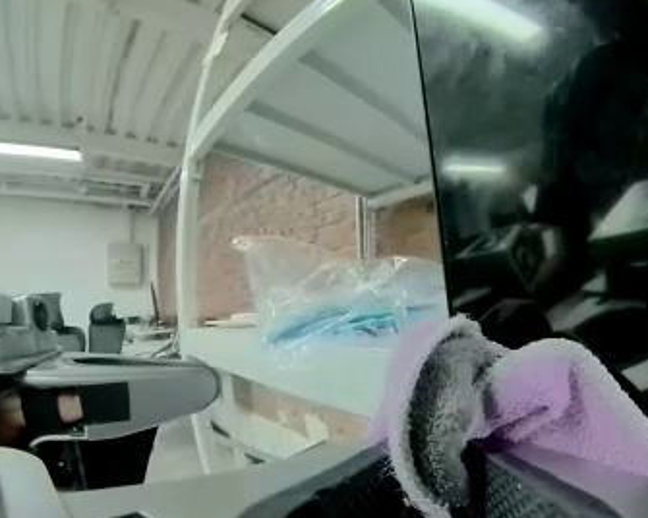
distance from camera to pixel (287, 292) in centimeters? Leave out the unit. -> 34.9
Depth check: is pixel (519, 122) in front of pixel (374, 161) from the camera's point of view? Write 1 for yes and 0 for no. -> 1
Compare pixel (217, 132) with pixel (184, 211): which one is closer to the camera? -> pixel (217, 132)
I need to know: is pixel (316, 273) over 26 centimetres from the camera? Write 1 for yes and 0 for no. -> 1
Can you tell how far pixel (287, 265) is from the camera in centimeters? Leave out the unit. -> 35.1
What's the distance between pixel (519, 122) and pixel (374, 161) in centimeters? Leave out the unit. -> 75.0
